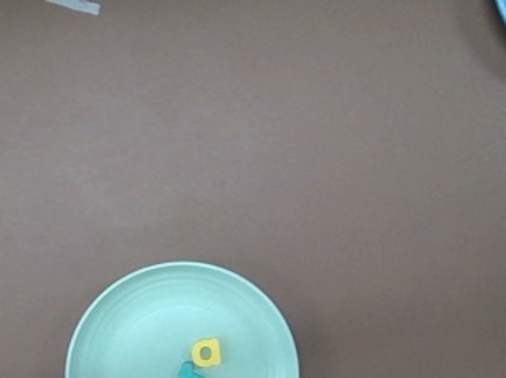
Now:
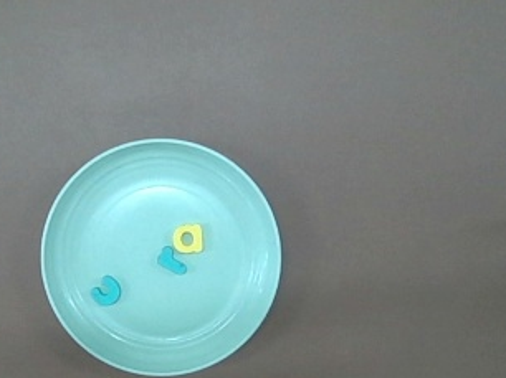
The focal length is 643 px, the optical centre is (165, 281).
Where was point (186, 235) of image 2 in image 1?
[204, 349]
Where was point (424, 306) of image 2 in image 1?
out of view
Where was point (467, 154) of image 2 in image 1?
[462, 249]
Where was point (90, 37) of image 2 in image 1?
[98, 170]
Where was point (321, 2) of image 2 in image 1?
[312, 122]
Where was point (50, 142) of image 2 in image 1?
[66, 271]
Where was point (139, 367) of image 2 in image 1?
out of view
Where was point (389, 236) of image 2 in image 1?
[398, 333]
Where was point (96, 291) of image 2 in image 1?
out of view
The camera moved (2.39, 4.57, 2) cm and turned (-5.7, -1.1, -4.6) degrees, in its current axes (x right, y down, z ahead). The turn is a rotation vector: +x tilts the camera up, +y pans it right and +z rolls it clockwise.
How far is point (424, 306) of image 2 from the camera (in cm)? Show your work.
Same point in image 1: out of view, so can't triangulate
Estimated depth ≈ 56.0 cm
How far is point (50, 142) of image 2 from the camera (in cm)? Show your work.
Same point in image 1: (66, 271)
Lens distortion: small
Without the rotation = (66, 271) rotated by (5.7, 1.1, 4.6) degrees = (82, 199)
Shift in y = 199 - 142 = 57 px
Pixels from centre = 199 - 281 = -82 px
Depth = (focal length · move down - pixels from centre · move ahead) / shift = (643 · 4.57 - (-82) · 2) / 57 = (2938.51 - (-164)) / 57 = 3102.51 / 57 = 54.4 cm
